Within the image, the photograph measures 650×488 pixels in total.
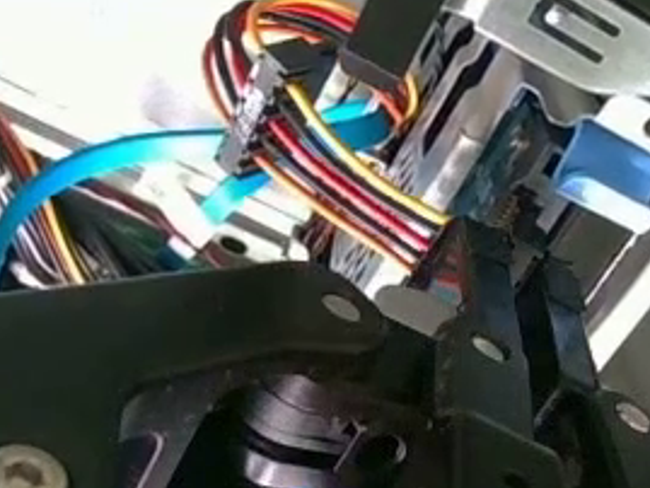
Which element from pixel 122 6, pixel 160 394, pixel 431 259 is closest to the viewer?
pixel 160 394

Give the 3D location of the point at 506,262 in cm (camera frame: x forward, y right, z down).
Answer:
(14.4, 2.7, 0.3)

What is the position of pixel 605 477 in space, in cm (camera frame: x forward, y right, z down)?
(10.9, 3.3, 2.8)

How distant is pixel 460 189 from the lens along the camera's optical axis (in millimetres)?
162

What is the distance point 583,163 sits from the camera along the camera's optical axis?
14.7cm

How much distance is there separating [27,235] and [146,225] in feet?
0.10

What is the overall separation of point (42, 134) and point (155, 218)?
0.08 m

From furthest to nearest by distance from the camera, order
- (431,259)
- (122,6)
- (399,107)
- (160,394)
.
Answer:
(122,6)
(399,107)
(431,259)
(160,394)

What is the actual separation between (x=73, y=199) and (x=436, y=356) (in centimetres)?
17.1

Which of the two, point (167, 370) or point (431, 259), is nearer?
point (167, 370)

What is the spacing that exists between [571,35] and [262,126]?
0.05 meters

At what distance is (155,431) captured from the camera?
0.299 feet

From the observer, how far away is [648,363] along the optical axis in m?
0.27

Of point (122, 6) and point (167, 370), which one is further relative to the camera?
point (122, 6)

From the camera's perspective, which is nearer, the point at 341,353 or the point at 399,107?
the point at 341,353

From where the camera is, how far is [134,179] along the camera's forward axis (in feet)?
0.89

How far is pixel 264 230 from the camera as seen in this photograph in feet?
1.03

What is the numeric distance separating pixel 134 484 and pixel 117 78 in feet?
0.77

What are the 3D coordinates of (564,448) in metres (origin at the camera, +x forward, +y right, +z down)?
(0.123, 0.032, 0.027)

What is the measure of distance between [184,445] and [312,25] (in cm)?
9.7

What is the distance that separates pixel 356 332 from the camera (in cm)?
10.9

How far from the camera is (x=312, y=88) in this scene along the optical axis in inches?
6.00

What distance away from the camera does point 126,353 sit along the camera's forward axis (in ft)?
0.29
